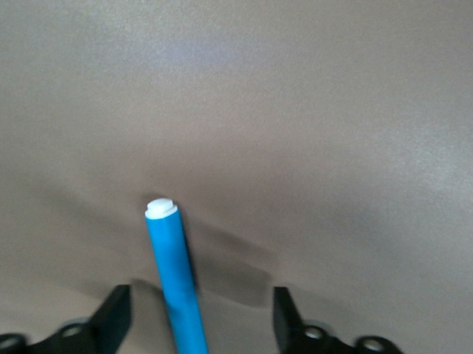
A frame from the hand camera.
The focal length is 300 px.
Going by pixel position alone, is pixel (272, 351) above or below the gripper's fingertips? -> Pixel (272, 351) appears below the gripper's fingertips in the photo.
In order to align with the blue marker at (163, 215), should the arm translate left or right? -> Confirmed: left.
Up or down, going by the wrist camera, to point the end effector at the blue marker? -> Shift up.
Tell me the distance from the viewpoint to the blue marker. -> That's 135 millimeters.
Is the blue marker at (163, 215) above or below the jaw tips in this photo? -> In the photo, the blue marker at (163, 215) is above the jaw tips.
